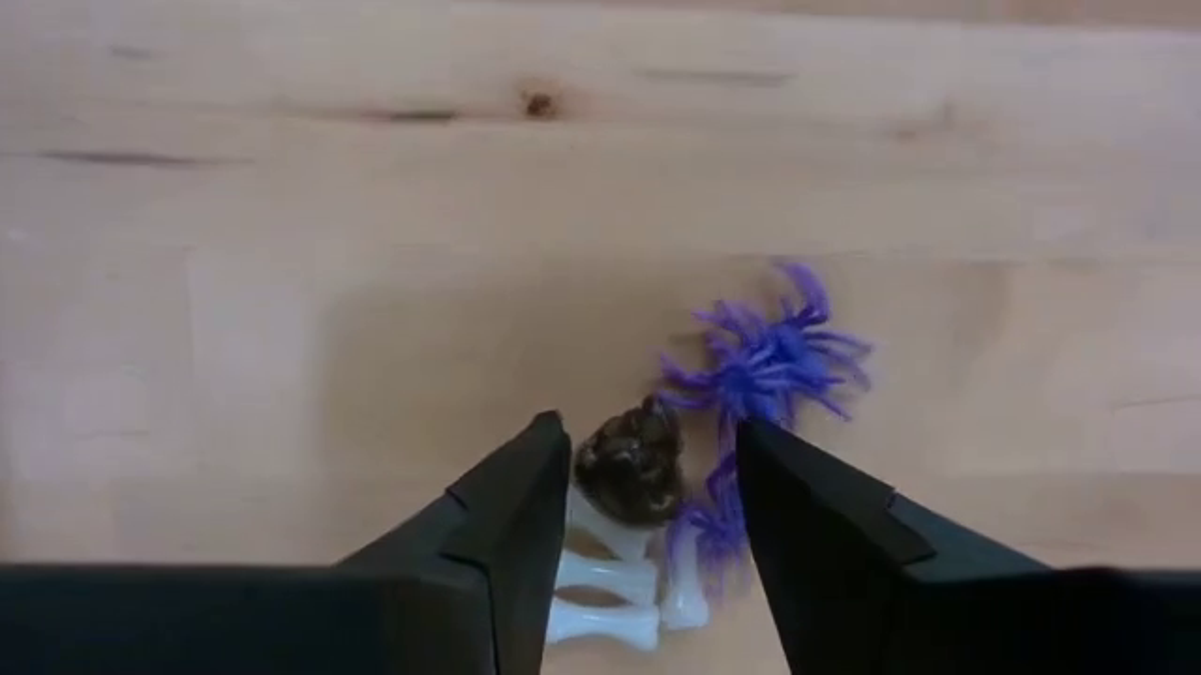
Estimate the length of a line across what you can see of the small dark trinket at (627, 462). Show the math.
Actual size ≈ 2.0 cm
Edges: (624, 413), (632, 525)
Size in pixels = sqrt((632 - 624)^2 + (525 - 413)^2) = 112 px
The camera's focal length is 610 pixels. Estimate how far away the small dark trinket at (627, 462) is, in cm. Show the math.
Distance = focal length * actual size / size in pixels = 610 * 2.0 / 112 = 10.9 cm
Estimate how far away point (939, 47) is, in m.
0.113
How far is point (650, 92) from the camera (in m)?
0.110
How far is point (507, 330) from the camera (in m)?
0.115
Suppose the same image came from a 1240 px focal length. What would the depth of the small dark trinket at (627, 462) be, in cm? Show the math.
Distance = focal length * actual size / size in pixels = 1240 * 2.0 / 112 = 22.1 cm
